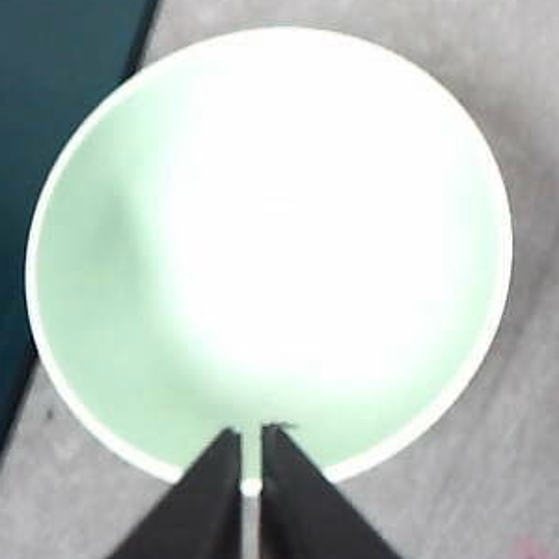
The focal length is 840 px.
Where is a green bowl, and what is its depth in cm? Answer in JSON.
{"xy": [272, 226], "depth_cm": 29.3}
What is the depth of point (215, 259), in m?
0.293
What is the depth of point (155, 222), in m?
0.284
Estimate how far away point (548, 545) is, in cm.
24.4
